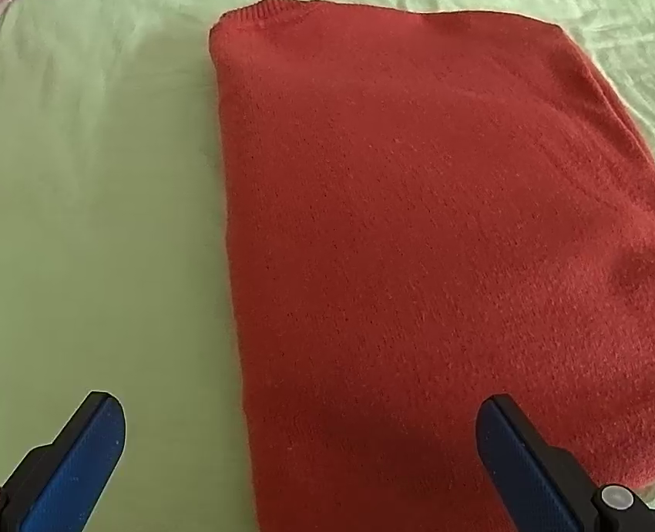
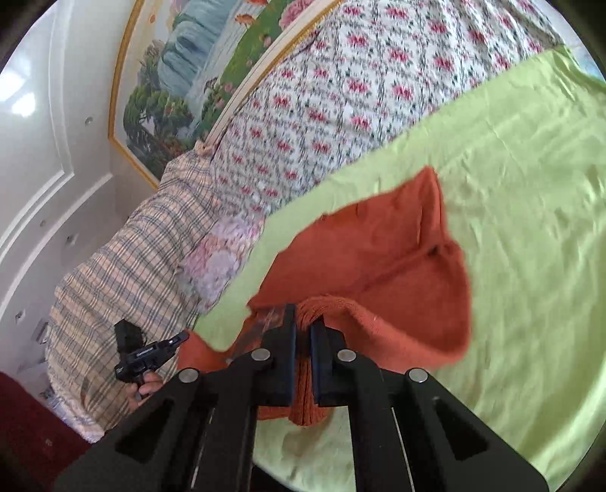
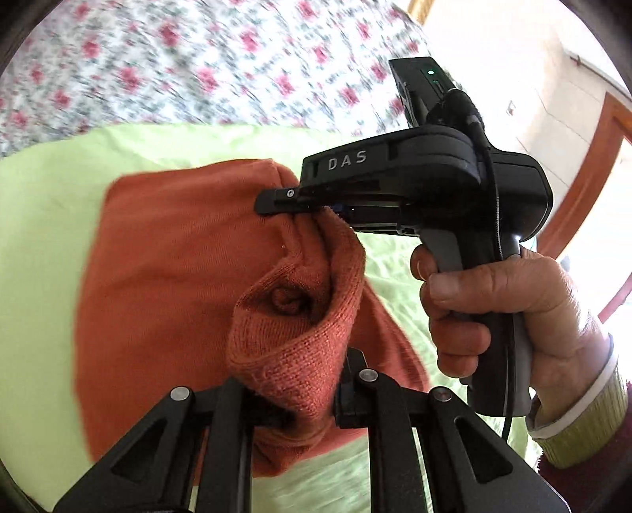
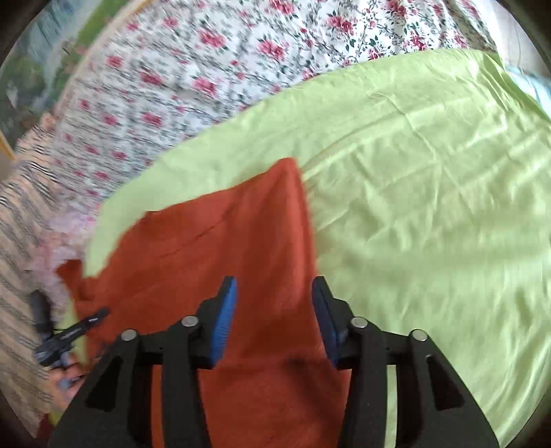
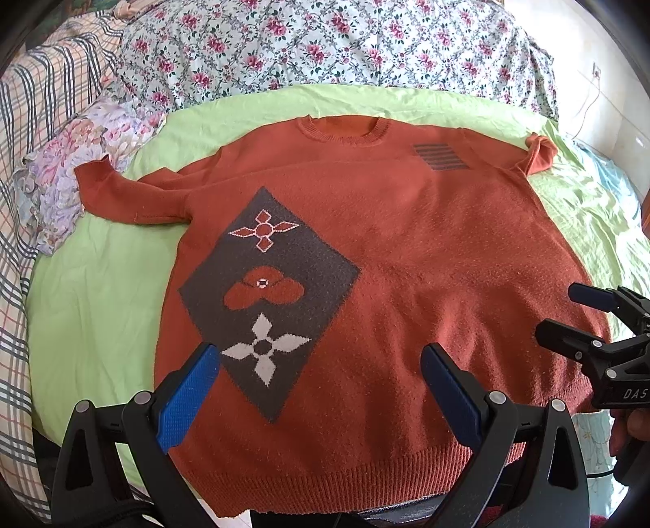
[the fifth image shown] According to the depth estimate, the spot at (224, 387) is 174 mm from the camera.
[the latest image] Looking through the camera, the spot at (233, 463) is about 138 mm away.
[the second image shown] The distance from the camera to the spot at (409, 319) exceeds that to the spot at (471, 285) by 35 mm.
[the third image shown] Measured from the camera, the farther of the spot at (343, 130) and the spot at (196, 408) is the spot at (343, 130).
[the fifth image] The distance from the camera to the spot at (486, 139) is 361 mm.
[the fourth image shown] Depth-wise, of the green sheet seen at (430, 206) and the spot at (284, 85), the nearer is the green sheet seen at (430, 206).
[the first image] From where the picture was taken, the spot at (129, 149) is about 290 mm away.
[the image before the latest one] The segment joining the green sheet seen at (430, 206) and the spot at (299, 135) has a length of 194 mm.
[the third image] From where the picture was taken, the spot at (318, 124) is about 456 mm away.
